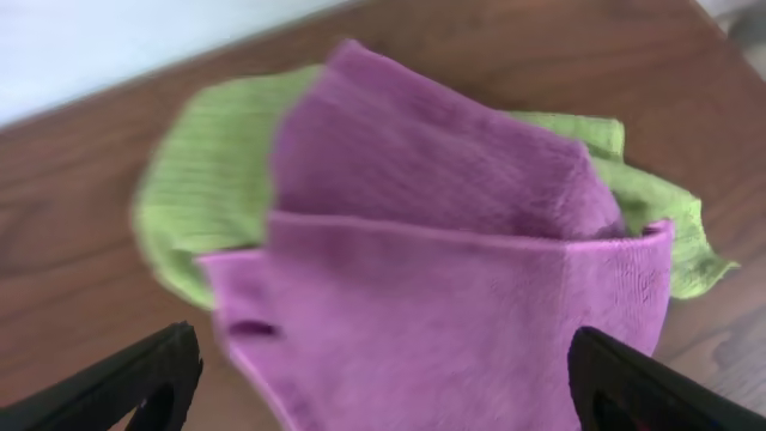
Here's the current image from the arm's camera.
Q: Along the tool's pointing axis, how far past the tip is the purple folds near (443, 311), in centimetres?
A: 8 cm
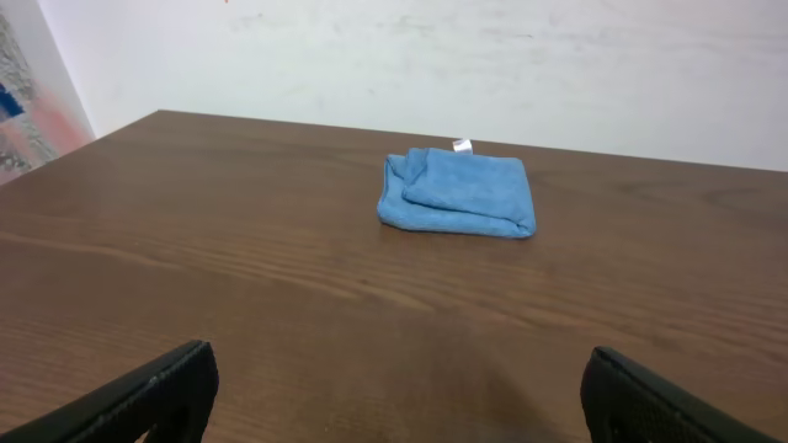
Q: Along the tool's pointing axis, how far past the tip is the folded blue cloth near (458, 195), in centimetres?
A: 31 cm
